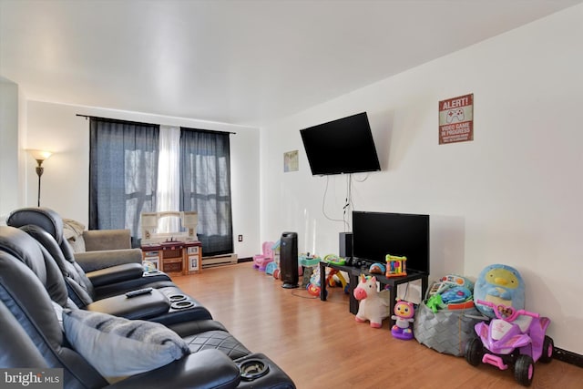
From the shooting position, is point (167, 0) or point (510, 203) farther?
point (510, 203)

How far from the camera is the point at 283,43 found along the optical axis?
8.79 feet

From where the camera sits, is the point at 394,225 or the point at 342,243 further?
the point at 342,243

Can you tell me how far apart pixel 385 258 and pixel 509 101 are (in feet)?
5.55

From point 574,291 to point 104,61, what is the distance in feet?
14.1

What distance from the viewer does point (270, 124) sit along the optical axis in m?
5.73

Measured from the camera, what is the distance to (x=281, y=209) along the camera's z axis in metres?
5.41

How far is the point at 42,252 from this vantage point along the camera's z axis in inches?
61.0

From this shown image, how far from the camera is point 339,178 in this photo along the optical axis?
4.16m

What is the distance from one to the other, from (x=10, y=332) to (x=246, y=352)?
3.14 feet

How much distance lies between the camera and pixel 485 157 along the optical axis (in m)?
2.66

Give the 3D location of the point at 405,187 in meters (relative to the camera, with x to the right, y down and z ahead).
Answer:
(1.20, -0.08, 3.32)

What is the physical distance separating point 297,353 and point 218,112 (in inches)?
145

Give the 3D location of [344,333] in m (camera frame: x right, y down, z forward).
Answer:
(0.46, 1.21, 2.76)

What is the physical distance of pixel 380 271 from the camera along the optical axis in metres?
3.01

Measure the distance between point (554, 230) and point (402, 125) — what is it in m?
1.62

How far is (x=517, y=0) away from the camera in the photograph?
2.12 metres

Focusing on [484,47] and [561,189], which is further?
[484,47]

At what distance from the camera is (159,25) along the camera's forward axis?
239cm

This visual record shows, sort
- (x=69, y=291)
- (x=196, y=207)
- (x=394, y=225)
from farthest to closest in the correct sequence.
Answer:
1. (x=196, y=207)
2. (x=394, y=225)
3. (x=69, y=291)

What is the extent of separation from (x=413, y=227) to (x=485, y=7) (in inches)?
70.3

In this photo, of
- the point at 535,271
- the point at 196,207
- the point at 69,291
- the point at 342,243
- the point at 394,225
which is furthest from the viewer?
the point at 196,207

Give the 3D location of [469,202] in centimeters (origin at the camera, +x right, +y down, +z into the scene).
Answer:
(155, 7, 276)
